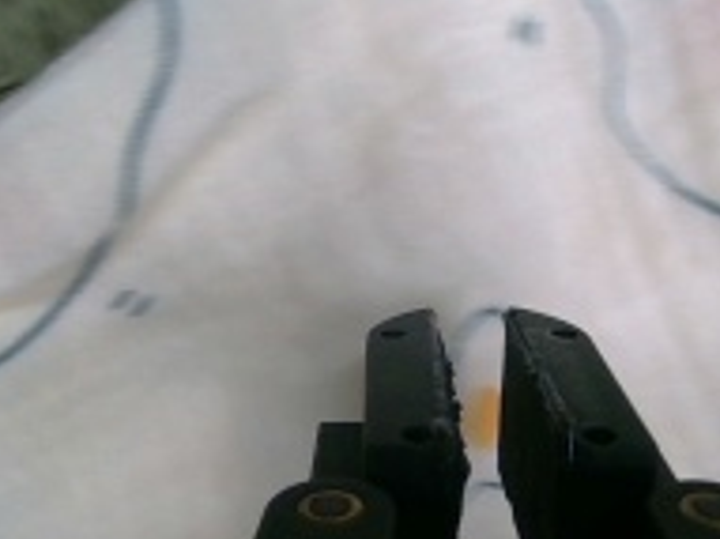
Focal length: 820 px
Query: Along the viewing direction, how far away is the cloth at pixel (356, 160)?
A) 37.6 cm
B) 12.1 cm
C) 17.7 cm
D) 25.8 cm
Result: B
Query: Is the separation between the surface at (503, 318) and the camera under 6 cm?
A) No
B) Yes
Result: A
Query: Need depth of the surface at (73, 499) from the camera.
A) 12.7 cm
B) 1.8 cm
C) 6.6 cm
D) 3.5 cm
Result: A
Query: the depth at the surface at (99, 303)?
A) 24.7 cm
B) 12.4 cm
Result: B
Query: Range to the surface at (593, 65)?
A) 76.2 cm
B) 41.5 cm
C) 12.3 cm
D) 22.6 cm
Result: C
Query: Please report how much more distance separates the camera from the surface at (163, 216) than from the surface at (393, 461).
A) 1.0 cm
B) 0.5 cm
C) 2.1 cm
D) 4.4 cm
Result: D
